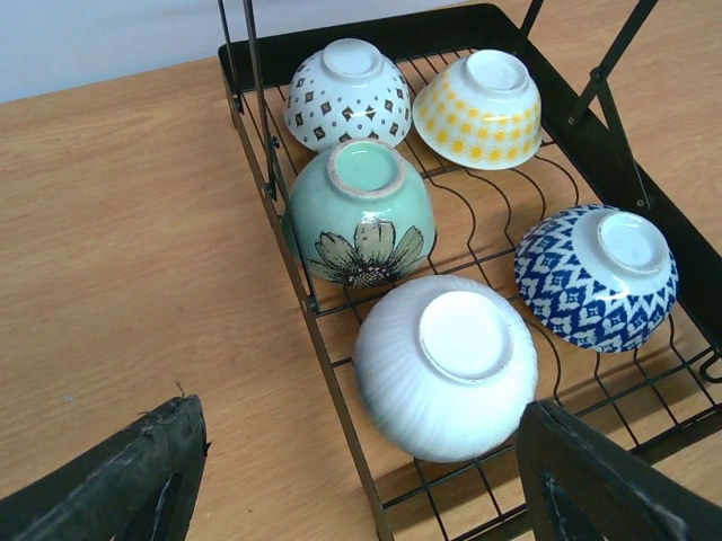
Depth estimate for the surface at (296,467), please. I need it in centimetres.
28.4 cm
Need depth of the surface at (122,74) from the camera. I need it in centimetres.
45.1 cm
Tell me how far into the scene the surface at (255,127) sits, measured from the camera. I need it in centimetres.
39.1 cm
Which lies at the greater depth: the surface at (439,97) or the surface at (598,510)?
the surface at (439,97)
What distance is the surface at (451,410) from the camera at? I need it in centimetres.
23.6 cm
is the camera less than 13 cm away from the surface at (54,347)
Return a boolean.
false
